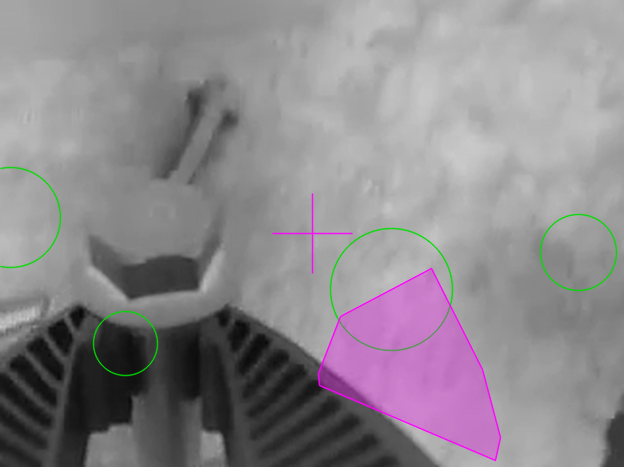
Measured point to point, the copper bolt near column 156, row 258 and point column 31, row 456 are 1.0 inches apart.
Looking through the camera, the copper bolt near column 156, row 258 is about 4.2 inches away.
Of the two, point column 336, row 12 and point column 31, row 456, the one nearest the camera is point column 31, row 456.
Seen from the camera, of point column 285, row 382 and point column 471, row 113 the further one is point column 471, row 113.
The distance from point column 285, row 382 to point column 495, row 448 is 8.7 inches.
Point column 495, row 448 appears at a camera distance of 12.2 inches.
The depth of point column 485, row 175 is 13.3 inches.
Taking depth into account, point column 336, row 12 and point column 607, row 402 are 6.8 inches apart.
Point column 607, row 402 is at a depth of 13.0 inches.
